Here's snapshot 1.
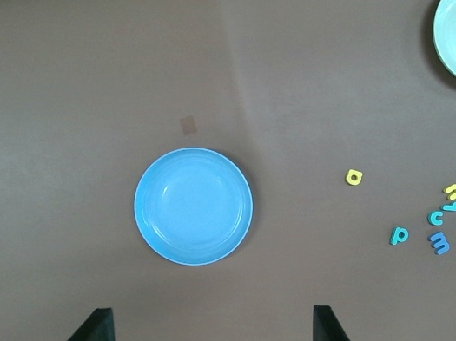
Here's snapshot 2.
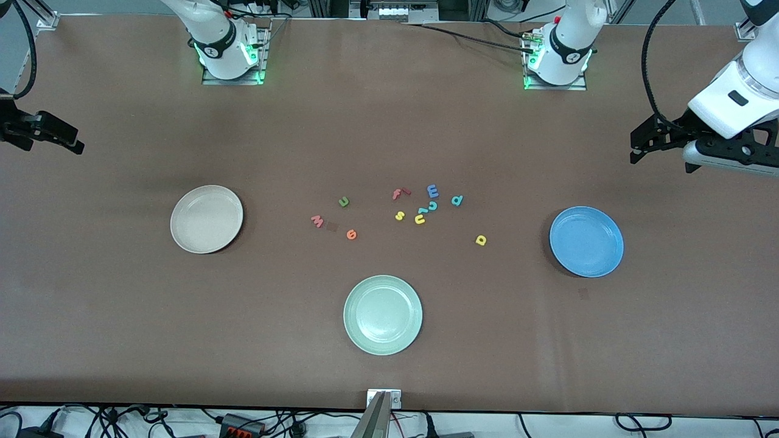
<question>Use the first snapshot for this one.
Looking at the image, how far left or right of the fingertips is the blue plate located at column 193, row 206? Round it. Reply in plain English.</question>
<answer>In the left-right direction, the blue plate located at column 193, row 206 is displaced from the claw by 6 cm left.</answer>
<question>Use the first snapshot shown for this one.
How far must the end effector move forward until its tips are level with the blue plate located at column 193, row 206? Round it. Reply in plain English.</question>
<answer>Along where the gripper points, the separation between its tips and the blue plate located at column 193, row 206 is 42 cm.</answer>
